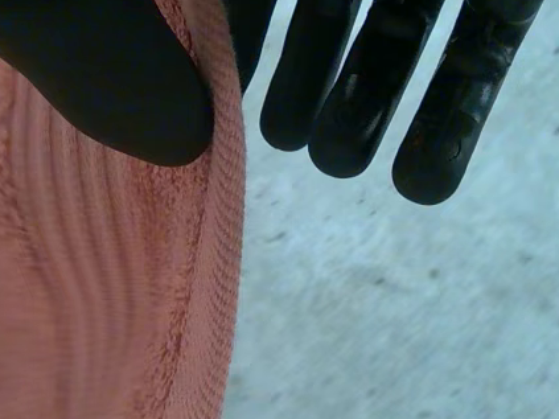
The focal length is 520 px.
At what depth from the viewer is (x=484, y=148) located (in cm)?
65.5

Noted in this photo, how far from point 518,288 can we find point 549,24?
0.379 metres

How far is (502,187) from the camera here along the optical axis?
637 millimetres

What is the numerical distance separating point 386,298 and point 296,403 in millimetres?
151

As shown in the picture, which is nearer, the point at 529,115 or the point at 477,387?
the point at 477,387

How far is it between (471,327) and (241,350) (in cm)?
25.3

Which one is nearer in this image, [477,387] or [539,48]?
[477,387]

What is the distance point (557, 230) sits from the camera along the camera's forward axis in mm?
614

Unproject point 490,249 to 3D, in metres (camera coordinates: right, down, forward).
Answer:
(0.245, 0.046, 0.610)

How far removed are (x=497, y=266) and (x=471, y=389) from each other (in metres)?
0.141

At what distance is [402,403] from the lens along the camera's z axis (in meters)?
0.552

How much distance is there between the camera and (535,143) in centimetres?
65.4

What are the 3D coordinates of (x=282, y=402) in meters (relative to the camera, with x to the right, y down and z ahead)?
(0.002, 0.203, 0.556)

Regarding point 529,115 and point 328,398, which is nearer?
point 328,398

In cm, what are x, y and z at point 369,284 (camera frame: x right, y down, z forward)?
(10.2, 8.5, 60.0)

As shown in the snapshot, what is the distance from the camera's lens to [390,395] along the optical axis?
55.5cm

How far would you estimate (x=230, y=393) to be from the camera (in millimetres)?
562

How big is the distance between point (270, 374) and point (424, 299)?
19.1cm

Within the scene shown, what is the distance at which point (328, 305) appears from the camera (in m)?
0.593

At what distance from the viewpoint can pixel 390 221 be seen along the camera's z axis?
62.7 centimetres
